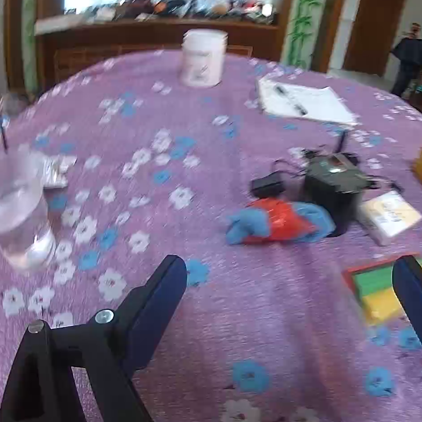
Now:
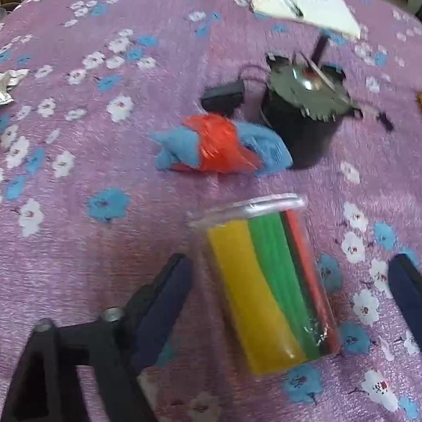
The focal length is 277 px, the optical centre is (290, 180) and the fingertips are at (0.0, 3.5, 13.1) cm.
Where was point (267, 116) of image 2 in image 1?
[310, 196]
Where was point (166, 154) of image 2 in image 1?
[237, 230]
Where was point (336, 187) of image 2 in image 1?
[366, 244]
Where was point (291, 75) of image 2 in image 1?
[320, 164]
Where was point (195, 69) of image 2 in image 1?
[235, 166]
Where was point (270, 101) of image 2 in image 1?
[310, 185]
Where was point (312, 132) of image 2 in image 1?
[348, 203]
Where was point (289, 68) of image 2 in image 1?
[318, 158]
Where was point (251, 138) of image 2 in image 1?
[305, 211]
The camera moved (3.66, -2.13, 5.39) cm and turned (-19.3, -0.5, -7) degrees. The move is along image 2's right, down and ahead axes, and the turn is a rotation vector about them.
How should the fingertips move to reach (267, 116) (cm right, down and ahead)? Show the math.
Same point in image 1: (310, 196)
Lens distortion: small
Without the rotation = (310, 196) rotated by (19.3, 0.5, 7) degrees = (317, 103)
Disparity in x = 317 - 267 = 50 px
Pixels from centre = 317 - 290 = 27 px
Depth = (focal length * move right - pixels from centre * move ahead) / disparity = (277 * 3.66 - 27 * 5.39) / 50 = (1013.82 - 145.53) / 50 = 868.29 / 50 = 17.4 cm
Right of the camera = (x - centre x) * depth / focal length = (267 - 290) * 17.4 / 277 = -1.4 cm
Down from the camera = (y - centre y) * depth / focal length = (116 - 180) * 17.4 / 277 = -4.0 cm
Offset = (right, down, depth) - fingertips = (-1.4, -4.0, 17.4) - (0.0, 3.5, 13.1) = (-1.4, -7.5, 4.3) cm
Between the fingers? no
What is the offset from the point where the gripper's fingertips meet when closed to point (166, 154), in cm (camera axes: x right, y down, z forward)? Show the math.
Same point in image 1: (237, 230)
Lens distortion: too large to triangulate
Estimated depth: about 15.8 cm
Right of the camera: about -7.6 cm
Down from the camera: about -1.6 cm
Offset = (right, down, depth) - fingertips = (-7.6, -1.6, 15.8) - (0.0, 3.5, 13.1) = (-7.6, -5.1, 2.7) cm
Between the fingers? no
